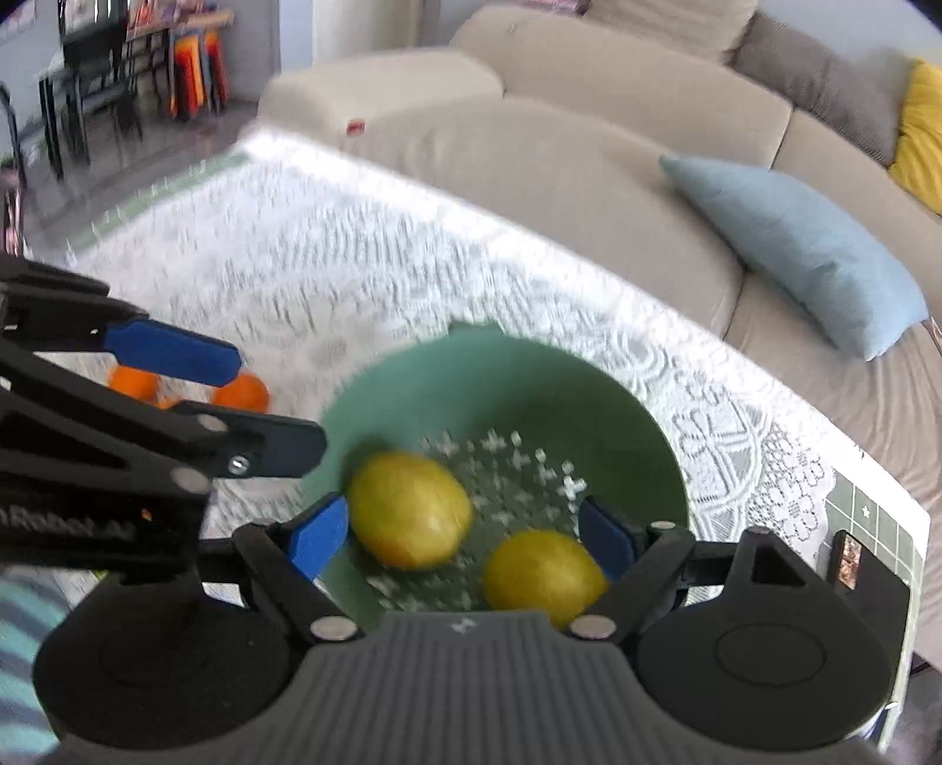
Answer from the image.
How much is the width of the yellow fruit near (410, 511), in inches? 3 inches
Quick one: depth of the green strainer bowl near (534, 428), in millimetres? 298 millimetres
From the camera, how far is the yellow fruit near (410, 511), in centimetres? 22 centimetres
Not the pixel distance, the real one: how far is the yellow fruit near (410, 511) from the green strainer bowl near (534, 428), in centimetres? 12 centimetres
